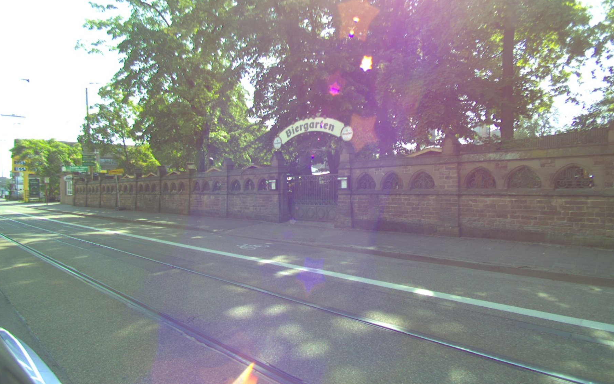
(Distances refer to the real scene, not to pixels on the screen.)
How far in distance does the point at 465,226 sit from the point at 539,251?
6.78 ft

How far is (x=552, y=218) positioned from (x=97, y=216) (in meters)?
24.2

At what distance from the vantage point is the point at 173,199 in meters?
19.7

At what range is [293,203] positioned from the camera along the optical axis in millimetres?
14668

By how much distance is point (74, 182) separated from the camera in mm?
32392

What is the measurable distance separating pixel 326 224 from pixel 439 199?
4.45 metres

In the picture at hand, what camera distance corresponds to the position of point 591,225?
764 centimetres

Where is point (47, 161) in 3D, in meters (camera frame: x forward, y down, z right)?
(47.00, -4.15, -36.61)

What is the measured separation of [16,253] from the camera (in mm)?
8243

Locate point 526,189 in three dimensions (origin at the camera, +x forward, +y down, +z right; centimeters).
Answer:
(845, -7, 534)

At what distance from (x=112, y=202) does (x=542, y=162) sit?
27303mm

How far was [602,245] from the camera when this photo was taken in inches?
295

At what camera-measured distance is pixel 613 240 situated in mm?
7306

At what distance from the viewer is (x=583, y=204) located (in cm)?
771

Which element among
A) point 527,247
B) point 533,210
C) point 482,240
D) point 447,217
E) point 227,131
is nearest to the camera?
point 527,247

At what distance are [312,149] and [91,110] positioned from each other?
24226 mm

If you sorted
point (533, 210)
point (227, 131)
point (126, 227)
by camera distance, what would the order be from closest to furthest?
point (533, 210)
point (126, 227)
point (227, 131)

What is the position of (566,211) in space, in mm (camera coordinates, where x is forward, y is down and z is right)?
(7946, 427, 5902)

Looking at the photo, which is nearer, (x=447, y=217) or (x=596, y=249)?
(x=596, y=249)

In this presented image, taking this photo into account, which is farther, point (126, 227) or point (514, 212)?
point (126, 227)

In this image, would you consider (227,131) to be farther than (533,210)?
Yes

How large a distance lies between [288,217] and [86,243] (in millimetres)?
7193

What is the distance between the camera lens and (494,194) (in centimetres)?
888
